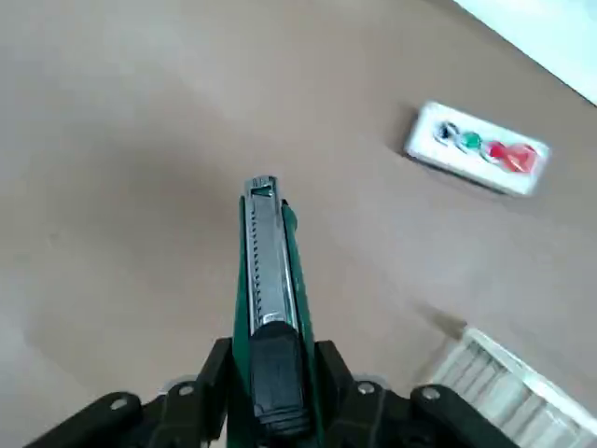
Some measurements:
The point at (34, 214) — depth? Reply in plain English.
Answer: The distance from the camera to the point at (34, 214) is 60.7 cm.
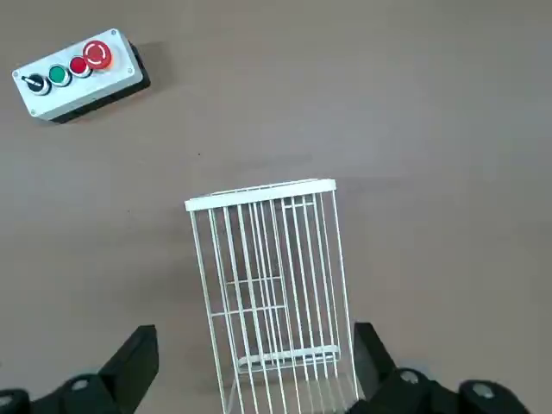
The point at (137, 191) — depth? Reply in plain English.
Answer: The distance from the camera to the point at (137, 191) is 56.3 cm.
